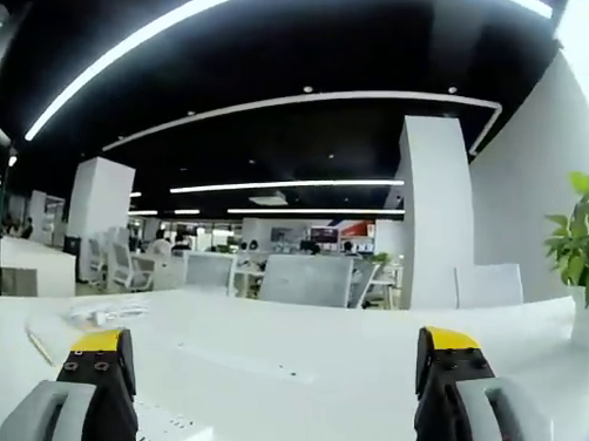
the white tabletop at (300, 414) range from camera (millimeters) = 222
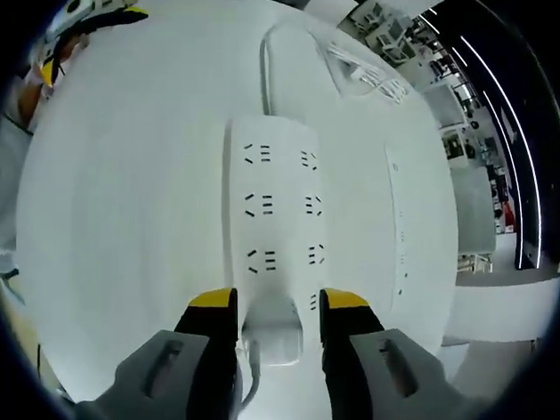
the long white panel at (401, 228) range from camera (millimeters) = 274
